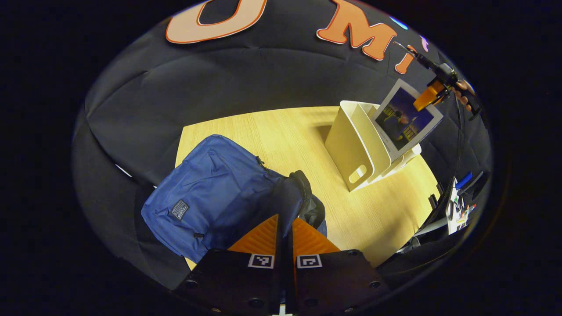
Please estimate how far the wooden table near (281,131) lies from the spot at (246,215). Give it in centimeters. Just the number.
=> 35.2
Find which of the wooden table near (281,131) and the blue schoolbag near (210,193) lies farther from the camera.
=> wooden table
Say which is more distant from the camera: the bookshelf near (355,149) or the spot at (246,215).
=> bookshelf near (355,149)
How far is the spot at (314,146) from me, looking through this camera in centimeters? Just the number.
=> 46.9
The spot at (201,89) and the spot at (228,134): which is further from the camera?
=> spot at (228,134)
